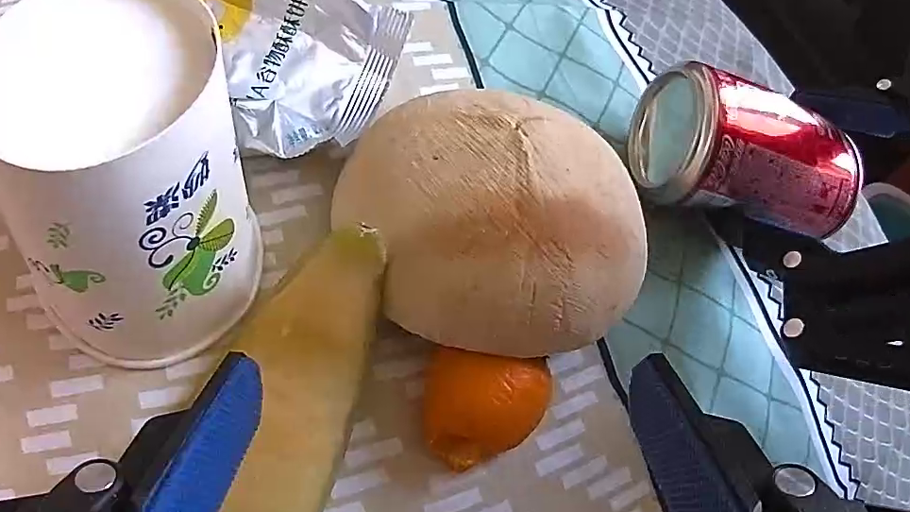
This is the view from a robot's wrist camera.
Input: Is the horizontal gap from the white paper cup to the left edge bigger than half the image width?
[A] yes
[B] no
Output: B
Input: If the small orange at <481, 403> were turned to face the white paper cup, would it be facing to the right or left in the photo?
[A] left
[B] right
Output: A
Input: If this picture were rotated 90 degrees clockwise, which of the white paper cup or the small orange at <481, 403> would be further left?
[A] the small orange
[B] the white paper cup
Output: A
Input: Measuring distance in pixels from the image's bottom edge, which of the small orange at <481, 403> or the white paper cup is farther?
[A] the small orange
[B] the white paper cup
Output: B
